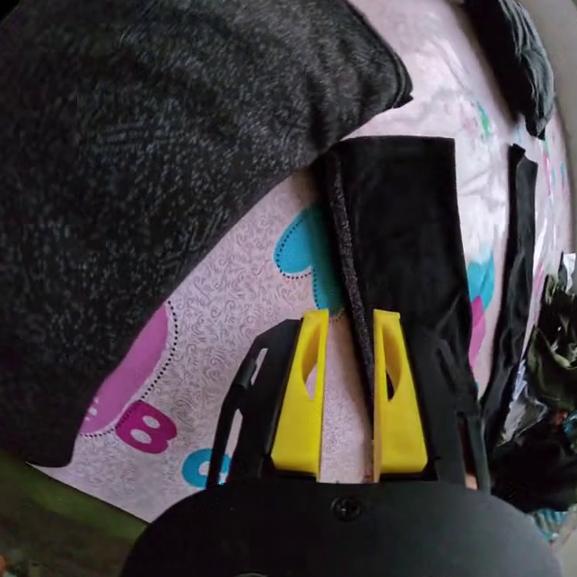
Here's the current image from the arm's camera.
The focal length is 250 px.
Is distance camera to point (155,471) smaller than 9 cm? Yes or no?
No.
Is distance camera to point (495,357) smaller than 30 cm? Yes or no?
No.
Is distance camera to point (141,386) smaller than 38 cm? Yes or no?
Yes.
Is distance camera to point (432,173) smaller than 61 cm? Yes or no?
Yes.
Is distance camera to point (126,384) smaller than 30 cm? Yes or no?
Yes.
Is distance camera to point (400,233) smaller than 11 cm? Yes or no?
No.
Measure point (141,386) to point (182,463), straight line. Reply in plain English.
Close to 8.1 cm.
